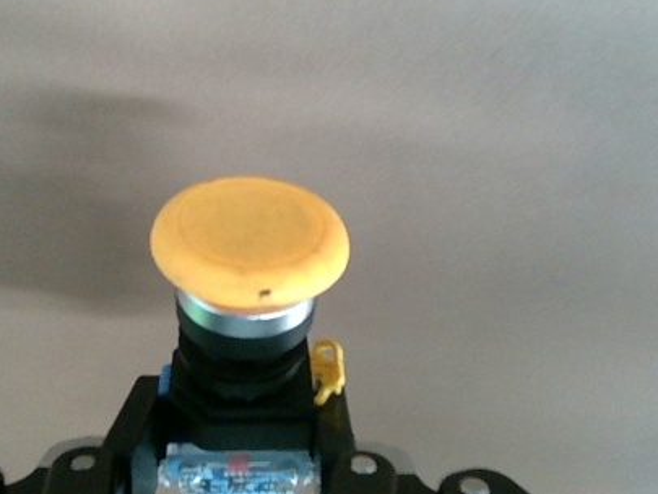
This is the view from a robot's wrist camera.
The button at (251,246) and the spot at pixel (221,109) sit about 94 mm from each other.
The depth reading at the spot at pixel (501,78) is 216 mm.
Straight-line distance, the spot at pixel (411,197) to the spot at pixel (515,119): 45 mm.
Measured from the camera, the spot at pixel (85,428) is 254 mm away.
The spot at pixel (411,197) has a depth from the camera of 232 mm.
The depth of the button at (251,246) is 120 mm.
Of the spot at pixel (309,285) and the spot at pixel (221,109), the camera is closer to the spot at pixel (309,285).
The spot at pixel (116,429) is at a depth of 134 mm.
